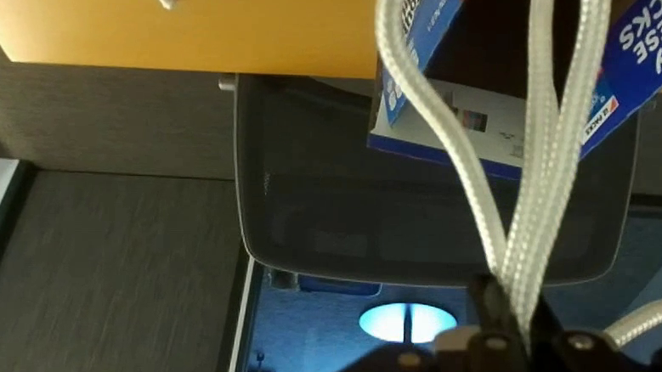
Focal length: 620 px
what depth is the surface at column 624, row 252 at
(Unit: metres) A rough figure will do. It's 2.78 m away.
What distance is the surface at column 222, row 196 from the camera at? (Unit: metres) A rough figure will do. Depth: 2.67 m.
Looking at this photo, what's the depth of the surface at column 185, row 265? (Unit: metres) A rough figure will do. Estimated at 2.49 m.
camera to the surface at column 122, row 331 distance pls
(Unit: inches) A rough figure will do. That's 92 in.
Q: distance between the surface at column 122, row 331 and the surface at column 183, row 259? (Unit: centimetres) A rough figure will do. It's about 35 cm.
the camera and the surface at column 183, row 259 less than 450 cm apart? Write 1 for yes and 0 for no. 1
